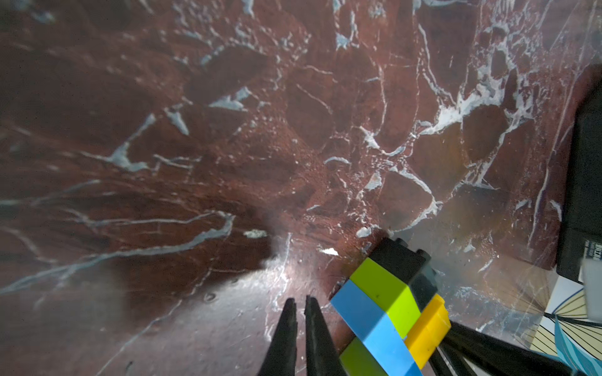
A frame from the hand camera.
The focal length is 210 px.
Approach-axis distance from fingertips to the light-blue bar at x=368, y=322, please. Measure in m.
Answer:
About 0.011 meters
Measure how far the light-blue bar at x=368, y=322 sits above or below the gripper's centerline in the wrist view. Measure in m.
Answer:
Down 0.030 meters
The light-blue bar at x=368, y=322 — left of the gripper or not? Return a boolean.
Answer:
False
